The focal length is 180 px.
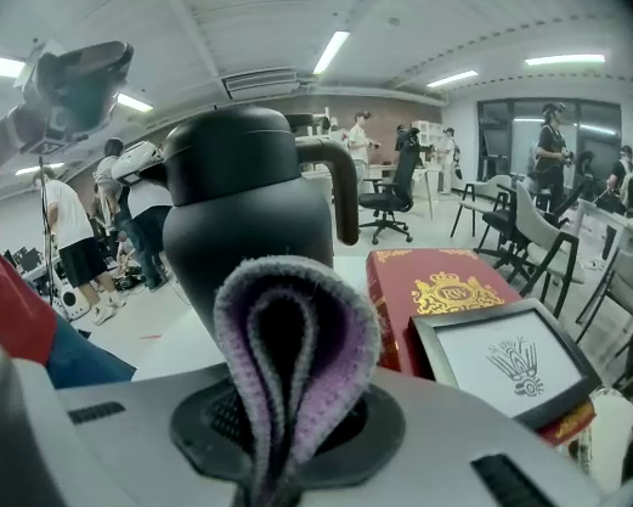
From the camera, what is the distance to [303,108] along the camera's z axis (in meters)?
3.52

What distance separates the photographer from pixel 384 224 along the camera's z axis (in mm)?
2132

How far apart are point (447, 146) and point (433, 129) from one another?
65.5cm

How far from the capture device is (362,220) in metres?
2.75

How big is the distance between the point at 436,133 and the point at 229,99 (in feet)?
17.30

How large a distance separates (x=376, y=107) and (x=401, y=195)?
143.00 inches

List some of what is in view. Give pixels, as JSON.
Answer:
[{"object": "folded purple cloth", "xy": [298, 339]}, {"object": "kettle", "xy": [237, 208]}]

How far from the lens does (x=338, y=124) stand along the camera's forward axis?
3.81 meters

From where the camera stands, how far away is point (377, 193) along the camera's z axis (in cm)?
207.2

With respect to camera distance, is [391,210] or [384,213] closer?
[391,210]

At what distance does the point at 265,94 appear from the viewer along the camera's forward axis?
122.21 inches

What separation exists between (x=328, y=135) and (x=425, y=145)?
2.84m

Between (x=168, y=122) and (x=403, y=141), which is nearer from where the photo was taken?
(x=403, y=141)

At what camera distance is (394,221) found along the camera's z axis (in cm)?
211.6

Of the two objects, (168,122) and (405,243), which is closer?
(405,243)

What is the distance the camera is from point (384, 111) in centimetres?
388.3

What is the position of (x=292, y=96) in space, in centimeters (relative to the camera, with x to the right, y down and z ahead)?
(-44.2, -348.7, 336.4)

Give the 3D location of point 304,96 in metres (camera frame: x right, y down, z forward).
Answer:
(-0.178, -3.514, 3.421)
